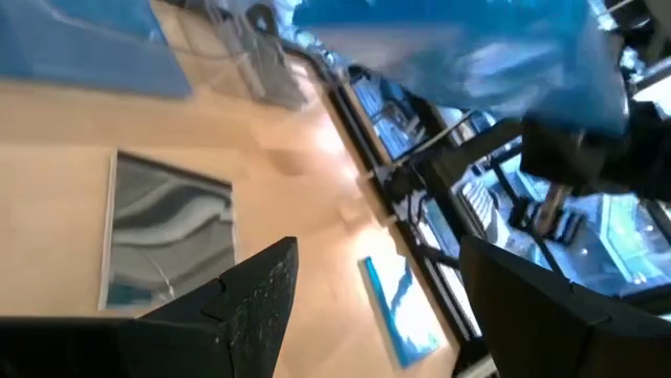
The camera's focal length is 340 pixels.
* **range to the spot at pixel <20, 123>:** 26.3 cm
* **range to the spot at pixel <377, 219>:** 68.7 cm
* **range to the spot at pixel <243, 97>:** 52.0 cm
